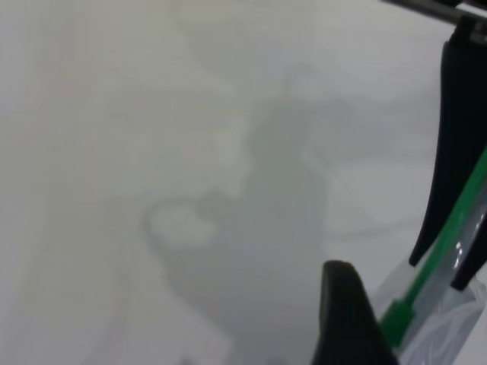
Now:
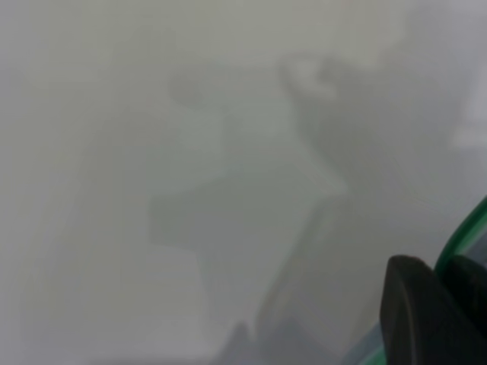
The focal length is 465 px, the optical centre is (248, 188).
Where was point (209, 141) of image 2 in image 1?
[42, 289]
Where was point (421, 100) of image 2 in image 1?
[253, 204]
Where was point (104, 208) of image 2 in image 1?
out of view
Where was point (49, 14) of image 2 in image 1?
out of view
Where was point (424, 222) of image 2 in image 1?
[267, 326]
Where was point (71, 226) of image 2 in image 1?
out of view
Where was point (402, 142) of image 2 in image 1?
[239, 249]
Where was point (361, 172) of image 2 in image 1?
[202, 287]
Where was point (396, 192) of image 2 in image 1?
[237, 301]
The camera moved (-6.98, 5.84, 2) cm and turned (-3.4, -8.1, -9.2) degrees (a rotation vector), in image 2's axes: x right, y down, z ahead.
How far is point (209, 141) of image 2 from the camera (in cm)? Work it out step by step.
In image 1: (42, 289)
Lens distortion: small
Corrected for the turn = (42, 289) rotated by (3.4, 8.1, 9.2) degrees = (107, 229)
Shift in x = 107 - 209 = -102 px
Pixels from centre = 107 - 248 = -141 px
Depth = (focal length · move right - pixels from centre · move ahead) / shift = (465 · (-6.98) - (-141) · 2) / (-102) = (-3245.7 - (-282)) / (-102) = -2963.7 / (-102) = 29.1 cm
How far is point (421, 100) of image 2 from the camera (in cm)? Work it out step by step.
In image 1: (253, 204)
Lens distortion: small
Corrected for the turn = (253, 204) rotated by (3.4, 8.1, 9.2) degrees = (319, 182)
Shift in x = 319 - 421 = -102 px
Pixels from centre = 319 - 248 = 71 px
Depth = (focal length · move right - pixels from centre · move ahead) / shift = (465 · (-6.98) - 71 · 2) / (-102) = (-3245.7 - 142) / (-102) = -3387.7 / (-102) = 33.2 cm
